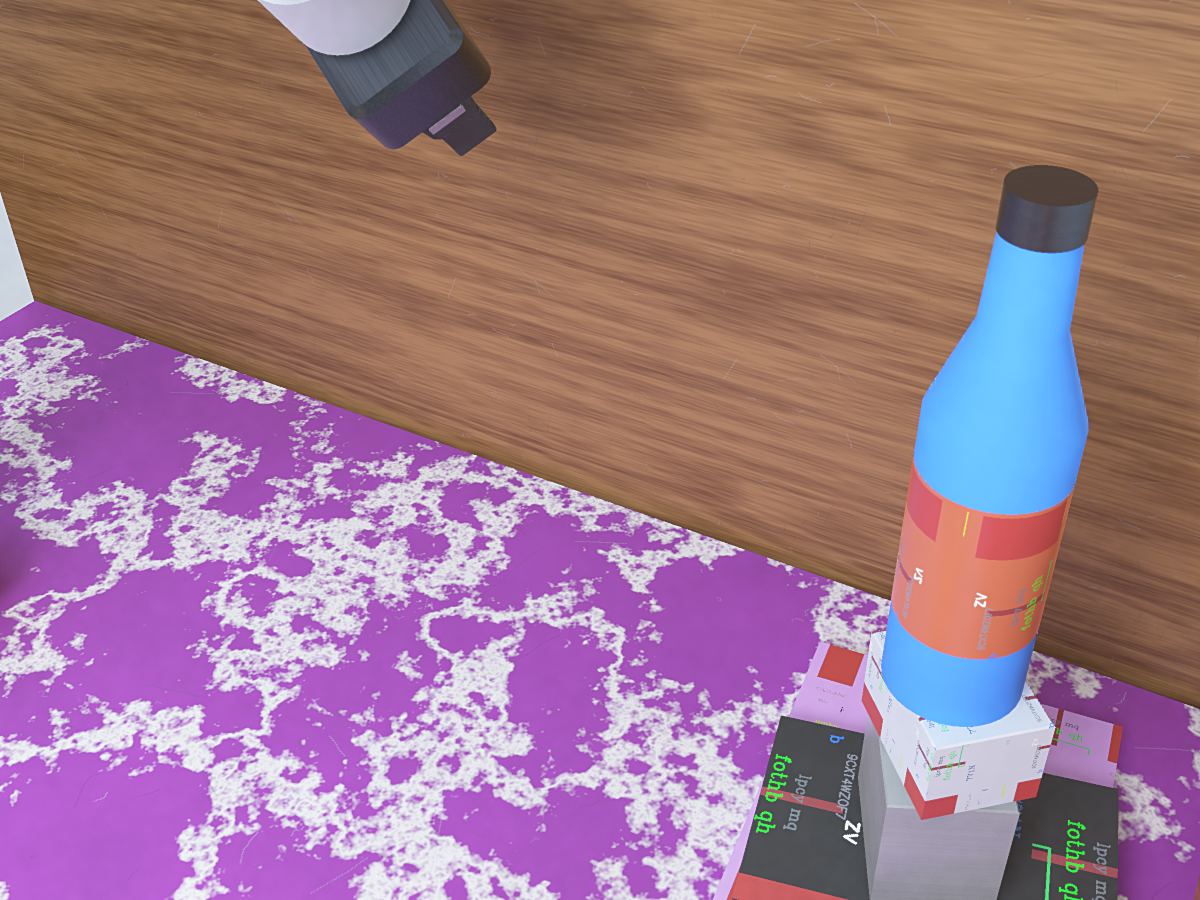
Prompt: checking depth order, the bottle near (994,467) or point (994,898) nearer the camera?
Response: The bottle near (994,467) is nearer the lens.

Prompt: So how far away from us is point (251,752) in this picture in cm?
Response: Approximately 73.6 cm.

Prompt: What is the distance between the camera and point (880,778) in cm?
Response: That's 61.2 cm.

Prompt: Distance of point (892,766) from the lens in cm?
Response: Around 60.7 cm.

